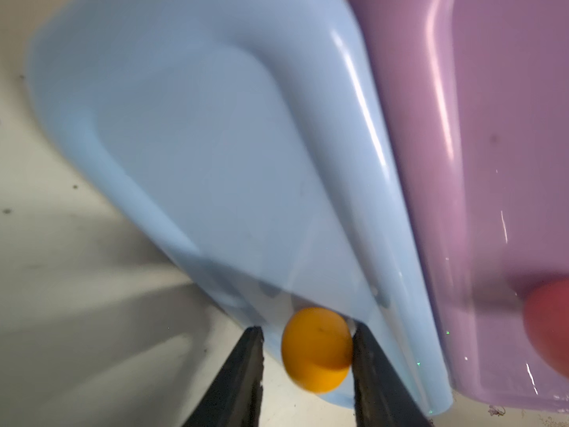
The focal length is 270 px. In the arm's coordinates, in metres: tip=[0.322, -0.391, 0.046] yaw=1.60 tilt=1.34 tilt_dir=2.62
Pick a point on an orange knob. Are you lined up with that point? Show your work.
Orange knob: at (317, 348)
Where the gripper would land if lowered straight down: (308, 337)
Error right in the picture ≈ -0.009 m (as if seen from straight overhead; perspective puts the point's pixel right of the landing spot)
Error up in the picture ≈ -0.003 m
Picture right, in the arm's axes = (cos(yaw), sin(yaw)) = (cos(1.60), sin(1.60)) = (-0.029, 1.000)
Picture up, in the arm's axes = (-sin(yaw), cos(yaw)) = (-1.000, -0.029)
Move = error right · picture right + error up · picture up = -0.009 · (-0.029, 1.000) + (-0.003) · (-1.000, -0.029) = (0.003, -0.009) m
Goal = tip + move = (0.322, -0.391) + (0.003, -0.009) = (0.325, -0.400) m
Length of the move = √(0.003² + (-0.009)²) = 0.009 m
Lined up (within 0.02 m)? 0.009 < 0.02, so yes
